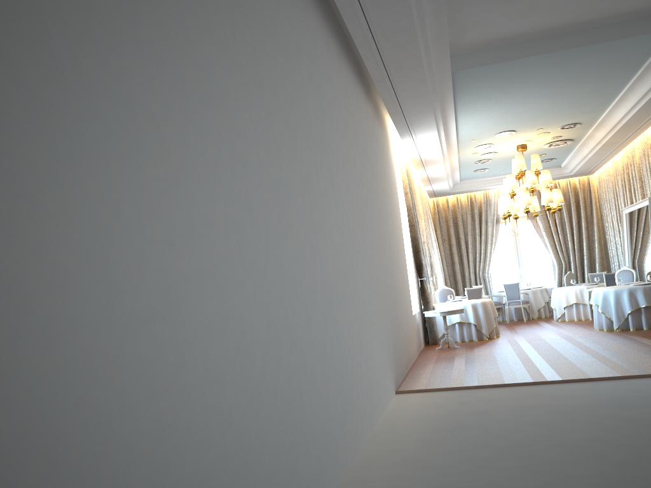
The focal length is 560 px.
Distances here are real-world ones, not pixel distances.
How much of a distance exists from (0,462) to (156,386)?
0.68m

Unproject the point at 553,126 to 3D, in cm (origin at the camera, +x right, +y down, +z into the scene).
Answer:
(479, -248, 1186)

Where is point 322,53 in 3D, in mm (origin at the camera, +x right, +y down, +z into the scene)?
(-34, -1852, 5485)

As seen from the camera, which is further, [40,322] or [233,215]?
[233,215]

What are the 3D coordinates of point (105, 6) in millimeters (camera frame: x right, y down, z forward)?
(-762, -824, 1950)

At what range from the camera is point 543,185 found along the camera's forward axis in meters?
12.9

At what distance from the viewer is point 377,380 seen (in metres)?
6.11

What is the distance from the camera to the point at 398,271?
935cm

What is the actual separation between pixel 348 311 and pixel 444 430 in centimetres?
144

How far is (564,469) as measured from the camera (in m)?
3.88

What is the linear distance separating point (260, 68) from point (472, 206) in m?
15.5

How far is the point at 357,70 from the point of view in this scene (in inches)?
303

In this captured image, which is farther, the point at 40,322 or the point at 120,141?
the point at 120,141

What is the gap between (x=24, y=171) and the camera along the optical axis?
4.87 feet

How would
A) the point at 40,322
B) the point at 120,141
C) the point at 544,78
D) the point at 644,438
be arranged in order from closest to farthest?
the point at 40,322 < the point at 120,141 < the point at 644,438 < the point at 544,78

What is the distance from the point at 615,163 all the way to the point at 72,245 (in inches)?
628

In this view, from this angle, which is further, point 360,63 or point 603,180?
point 603,180

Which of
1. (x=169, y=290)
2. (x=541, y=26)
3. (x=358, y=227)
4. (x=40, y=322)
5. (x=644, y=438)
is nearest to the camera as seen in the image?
(x=40, y=322)

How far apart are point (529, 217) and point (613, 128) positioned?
6143mm

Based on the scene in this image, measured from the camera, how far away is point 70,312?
62.3 inches

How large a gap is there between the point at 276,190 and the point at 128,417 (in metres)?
2.00

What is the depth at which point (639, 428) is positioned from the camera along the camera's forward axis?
4.64 meters

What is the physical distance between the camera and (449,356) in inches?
397
